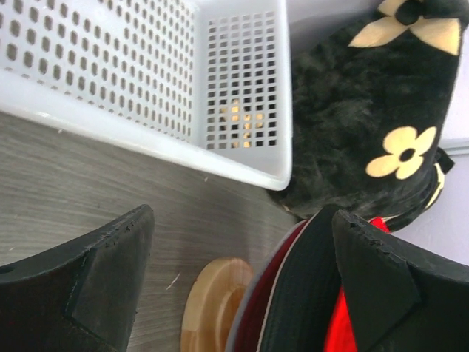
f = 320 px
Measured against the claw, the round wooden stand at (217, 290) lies left.
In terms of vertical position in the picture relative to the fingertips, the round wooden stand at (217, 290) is further down.
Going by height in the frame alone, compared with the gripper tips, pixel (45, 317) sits lower.
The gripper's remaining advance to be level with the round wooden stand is 5 centimeters.
